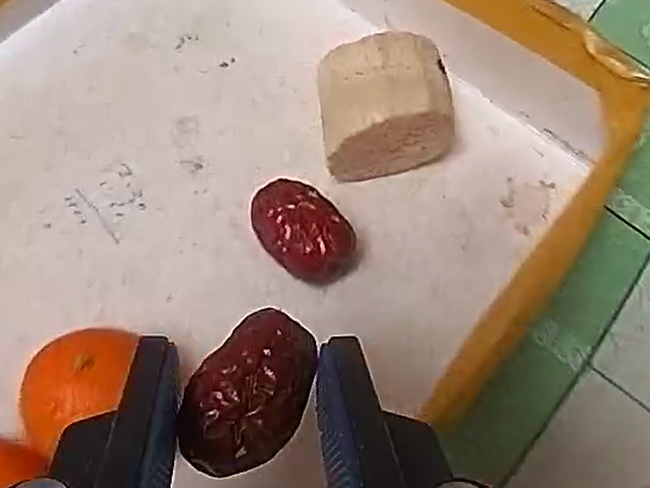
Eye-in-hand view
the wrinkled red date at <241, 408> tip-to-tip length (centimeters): 3.0
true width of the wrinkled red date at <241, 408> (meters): 0.020
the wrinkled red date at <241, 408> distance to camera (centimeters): 11.6
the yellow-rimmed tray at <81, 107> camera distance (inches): 8.8
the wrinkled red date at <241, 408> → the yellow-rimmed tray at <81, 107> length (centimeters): 13.2
